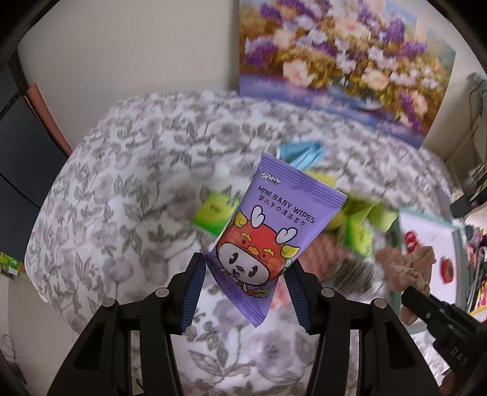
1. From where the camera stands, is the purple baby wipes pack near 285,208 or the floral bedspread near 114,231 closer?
The purple baby wipes pack.
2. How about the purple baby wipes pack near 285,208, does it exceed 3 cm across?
Yes.
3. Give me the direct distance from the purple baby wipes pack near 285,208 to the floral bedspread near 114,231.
312 mm.
